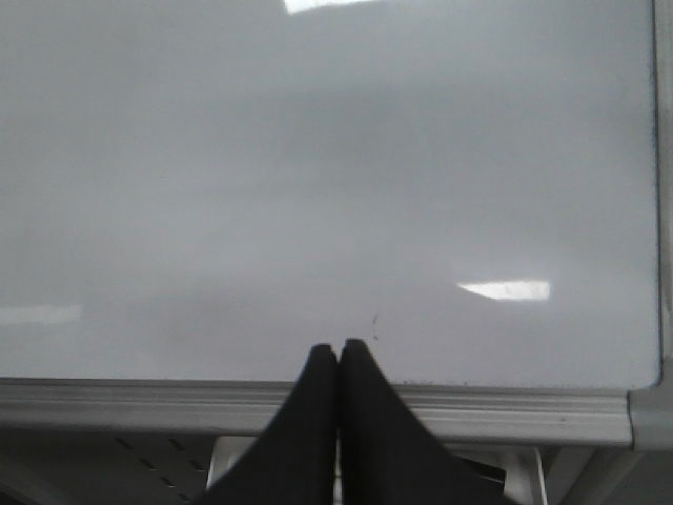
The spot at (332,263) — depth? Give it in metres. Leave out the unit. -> 0.197
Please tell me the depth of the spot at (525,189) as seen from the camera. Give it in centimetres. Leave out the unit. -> 18.8
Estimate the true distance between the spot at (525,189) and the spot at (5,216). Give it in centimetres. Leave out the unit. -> 20.5
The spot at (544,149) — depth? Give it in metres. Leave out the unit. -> 0.187
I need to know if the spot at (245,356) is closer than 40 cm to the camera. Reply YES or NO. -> YES
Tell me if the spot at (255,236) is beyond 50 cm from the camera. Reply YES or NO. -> NO
